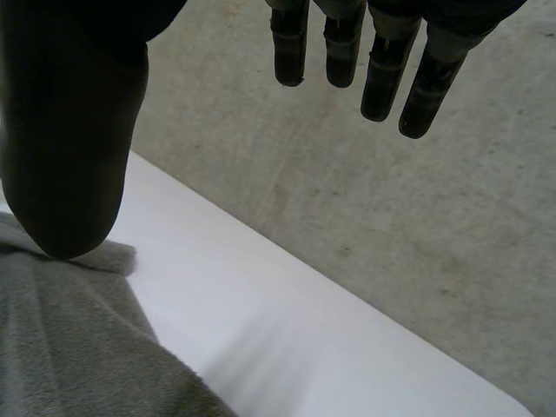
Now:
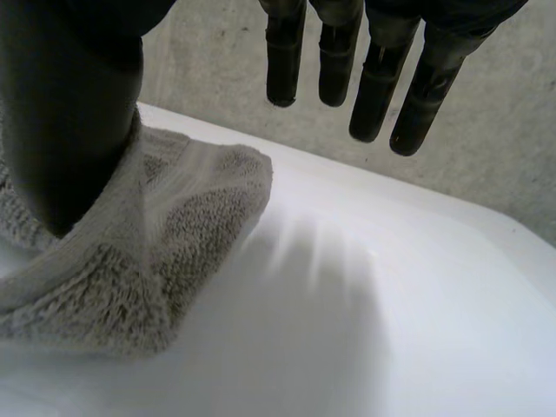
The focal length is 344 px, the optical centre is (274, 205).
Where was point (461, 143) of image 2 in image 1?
[501, 336]
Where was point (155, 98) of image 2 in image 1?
[253, 221]
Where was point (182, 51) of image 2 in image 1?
[283, 195]
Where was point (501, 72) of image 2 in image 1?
[549, 290]
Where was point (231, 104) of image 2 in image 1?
[310, 244]
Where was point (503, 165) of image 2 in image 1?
[540, 368]
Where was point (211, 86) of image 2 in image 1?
[298, 226]
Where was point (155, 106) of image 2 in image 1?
[251, 227]
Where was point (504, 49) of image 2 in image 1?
[555, 273]
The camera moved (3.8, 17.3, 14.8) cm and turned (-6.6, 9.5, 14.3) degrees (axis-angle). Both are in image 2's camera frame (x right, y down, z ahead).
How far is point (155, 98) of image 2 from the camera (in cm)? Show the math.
Same point in image 1: (253, 221)
Lens distortion: small
Without the rotation = (253, 221) rotated by (6.6, -9.5, -14.3) degrees = (195, 194)
Parallax in y = 194 - 98 = 96 px
Pixels from centre = 194 - 205 = -11 px
Depth = (focal length * move down - pixels from centre * move ahead) / parallax = (344 * 17.3 - (-11) * 14.8) / 96 = (5951.2 - (-162.8)) / 96 = 6114 / 96 = 63.7 cm
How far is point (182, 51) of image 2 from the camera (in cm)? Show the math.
Same point in image 1: (283, 195)
Lens distortion: small
Without the rotation = (283, 195) rotated by (6.6, -9.5, -14.3) degrees = (218, 160)
Parallax in y = 160 - 51 = 109 px
Pixels from centre = 160 - 205 = -45 px
Depth = (focal length * move down - pixels from centre * move ahead) / parallax = (344 * 17.3 - (-45) * 14.8) / 109 = (5951.2 - (-666)) / 109 = 6617.2 / 109 = 60.7 cm
